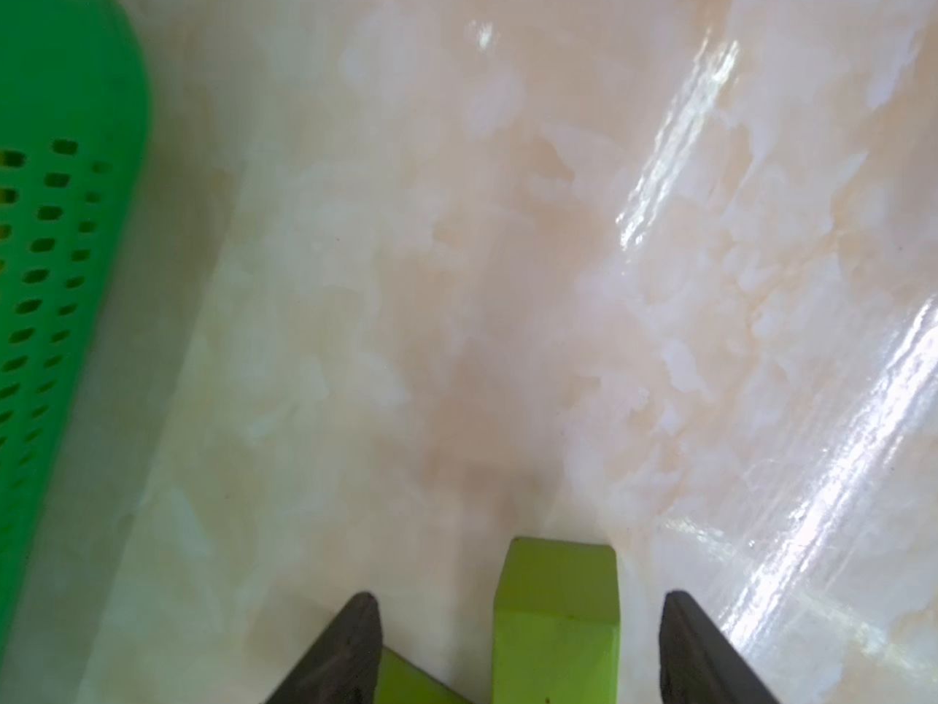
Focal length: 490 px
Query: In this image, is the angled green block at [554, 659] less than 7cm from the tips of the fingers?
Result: yes
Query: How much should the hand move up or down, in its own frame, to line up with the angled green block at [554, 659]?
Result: down by 2.5cm
